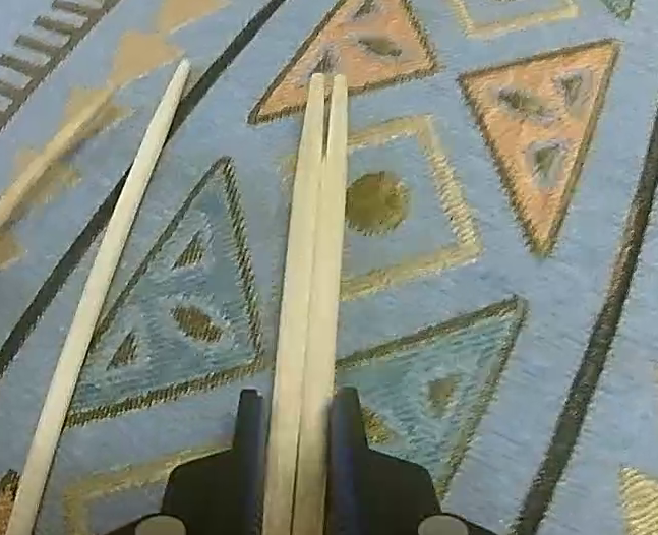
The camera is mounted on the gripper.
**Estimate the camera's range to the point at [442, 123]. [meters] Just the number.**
0.172

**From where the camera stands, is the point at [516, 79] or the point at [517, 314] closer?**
point at [517, 314]

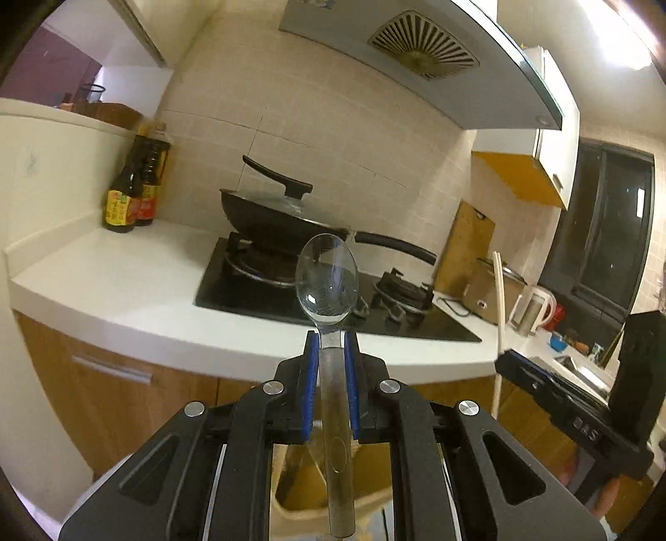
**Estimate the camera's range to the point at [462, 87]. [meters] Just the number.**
0.635

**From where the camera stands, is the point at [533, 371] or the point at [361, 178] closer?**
point at [533, 371]

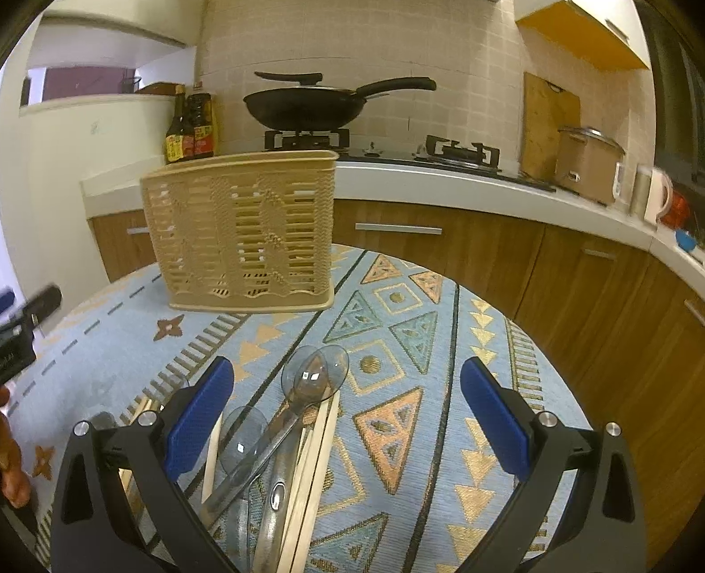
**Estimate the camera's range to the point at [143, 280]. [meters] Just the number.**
0.300

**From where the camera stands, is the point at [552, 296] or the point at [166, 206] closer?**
point at [166, 206]

